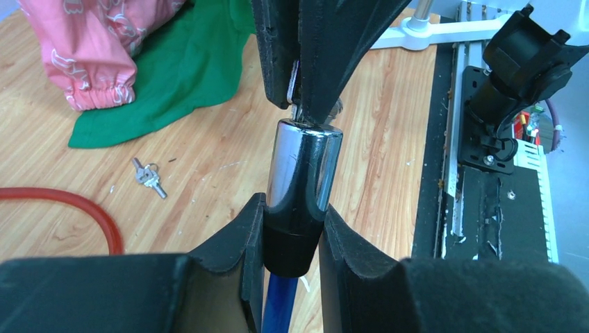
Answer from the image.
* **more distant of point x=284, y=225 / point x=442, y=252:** point x=442, y=252
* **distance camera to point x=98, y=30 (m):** 0.347
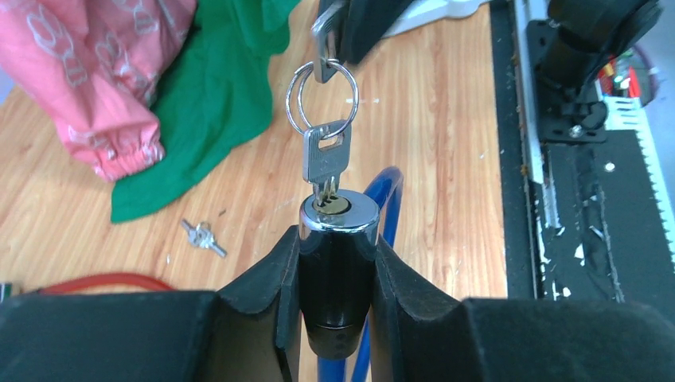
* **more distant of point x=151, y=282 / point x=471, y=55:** point x=471, y=55
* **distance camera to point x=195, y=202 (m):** 0.401
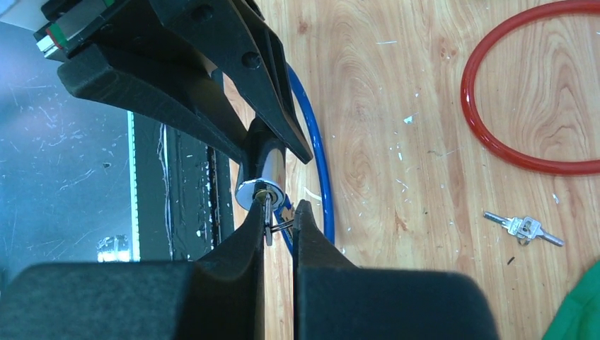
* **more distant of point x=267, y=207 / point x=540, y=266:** point x=540, y=266
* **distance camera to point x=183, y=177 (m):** 0.415
